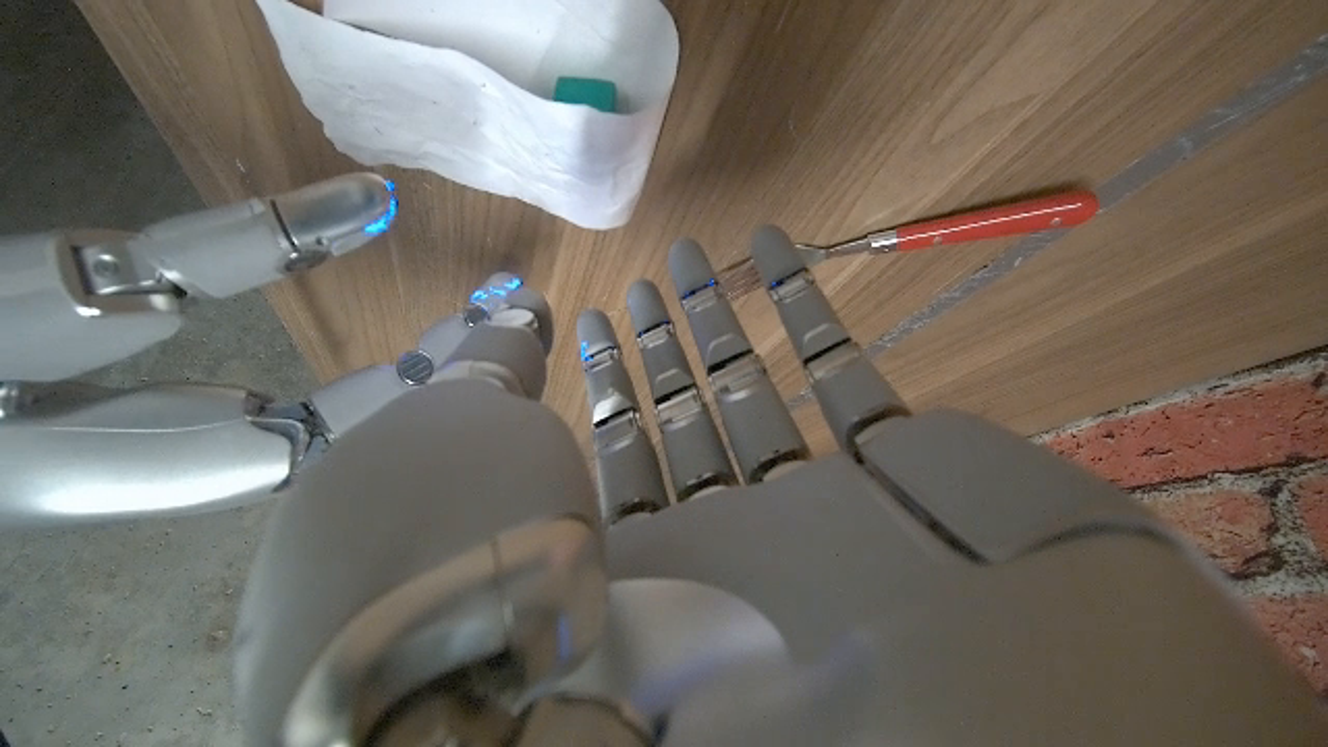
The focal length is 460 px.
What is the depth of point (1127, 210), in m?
0.242
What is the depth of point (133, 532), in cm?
64.6
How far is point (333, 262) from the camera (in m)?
0.324
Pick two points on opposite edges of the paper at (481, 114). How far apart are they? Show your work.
Physical size ~ 16.6 cm
Endpoints: (312, 114), (662, 114)
Size in pixels = 662 - 312 = 350 px
